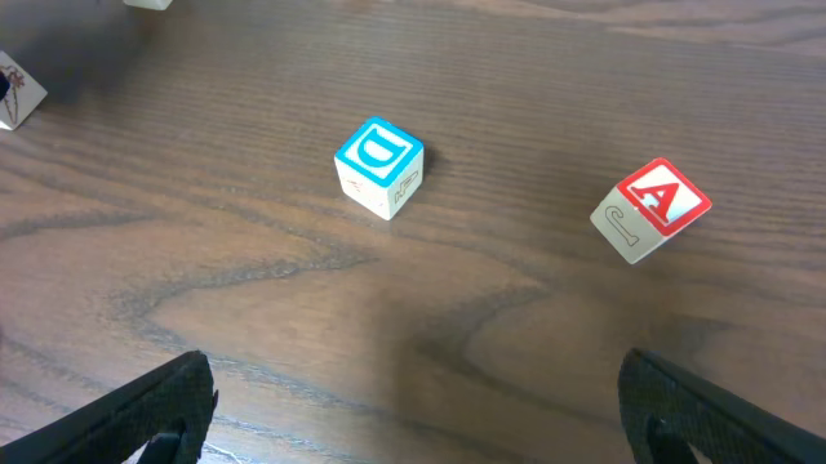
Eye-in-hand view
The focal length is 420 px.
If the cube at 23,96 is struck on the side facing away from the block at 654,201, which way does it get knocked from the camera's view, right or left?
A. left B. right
B
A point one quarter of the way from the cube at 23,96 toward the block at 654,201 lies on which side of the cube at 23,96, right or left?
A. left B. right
B
